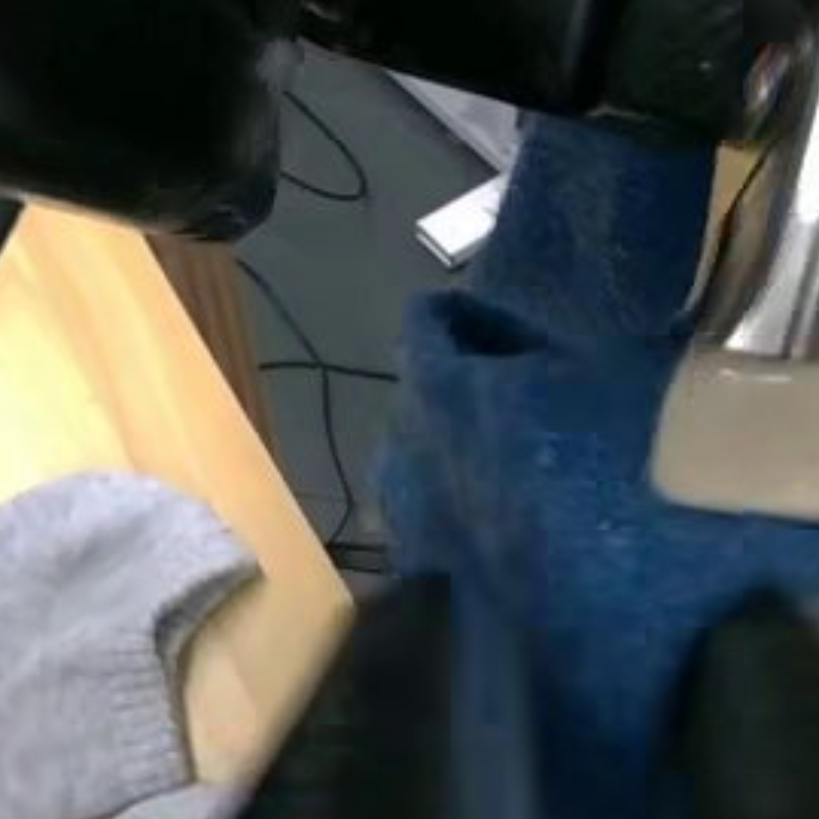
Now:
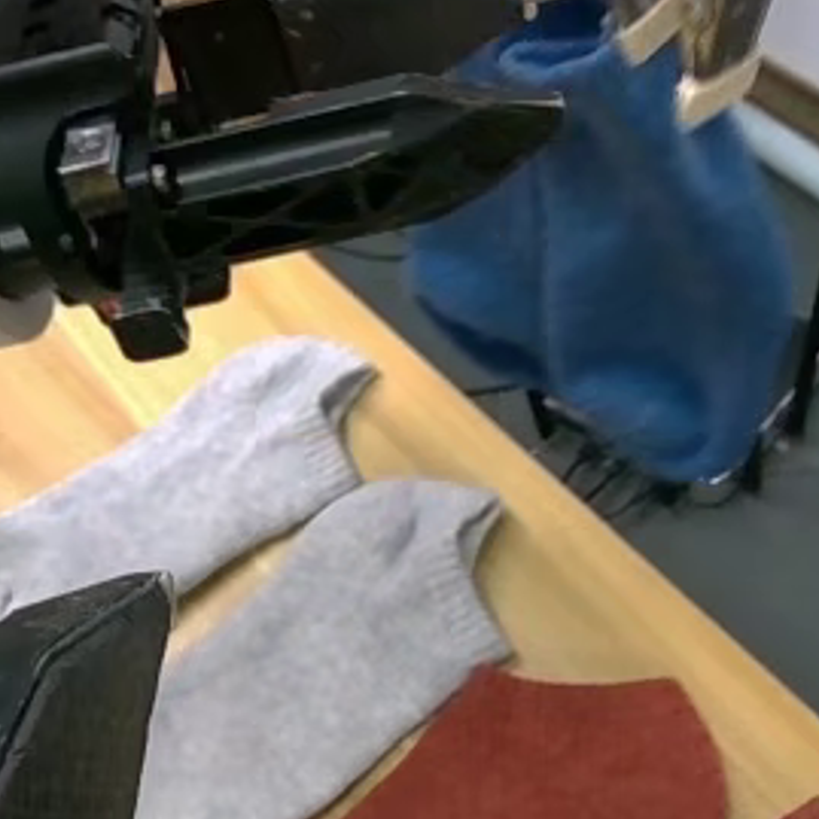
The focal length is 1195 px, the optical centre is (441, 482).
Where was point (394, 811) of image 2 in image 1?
out of view
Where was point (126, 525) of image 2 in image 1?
out of view
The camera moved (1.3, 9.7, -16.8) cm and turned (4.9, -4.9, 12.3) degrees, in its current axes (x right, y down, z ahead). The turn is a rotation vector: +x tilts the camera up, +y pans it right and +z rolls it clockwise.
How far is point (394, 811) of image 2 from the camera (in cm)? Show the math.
Same point in image 1: out of view, so can't triangulate
Estimated depth ≈ 36.1 cm
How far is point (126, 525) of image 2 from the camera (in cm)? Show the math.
Same point in image 1: out of view, so can't triangulate
Estimated depth ≈ 44.0 cm
